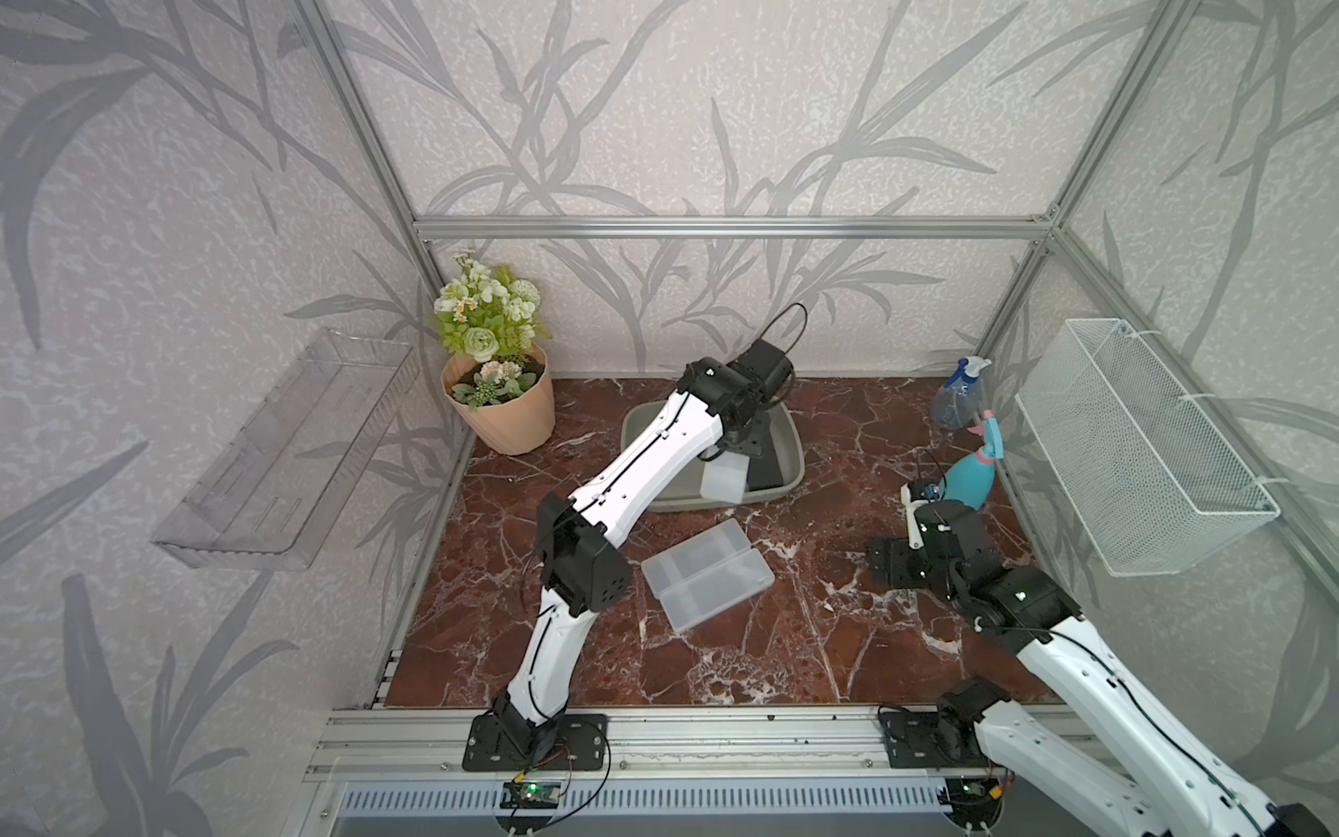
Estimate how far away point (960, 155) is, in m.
0.889
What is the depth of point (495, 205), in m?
0.950
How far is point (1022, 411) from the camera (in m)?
0.892
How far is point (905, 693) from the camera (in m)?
0.805
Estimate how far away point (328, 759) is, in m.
0.741
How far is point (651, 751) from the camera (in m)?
0.744
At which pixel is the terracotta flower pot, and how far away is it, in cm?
(524, 420), 95.9 cm
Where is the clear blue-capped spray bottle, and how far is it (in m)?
(953, 406), 1.164 m
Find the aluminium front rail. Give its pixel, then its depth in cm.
(647, 748), 75.7 cm
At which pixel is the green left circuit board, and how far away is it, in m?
(515, 794), 0.719 m
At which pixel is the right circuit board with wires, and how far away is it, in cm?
(973, 800), 73.1 cm
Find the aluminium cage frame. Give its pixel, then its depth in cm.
(344, 742), 76.3 cm
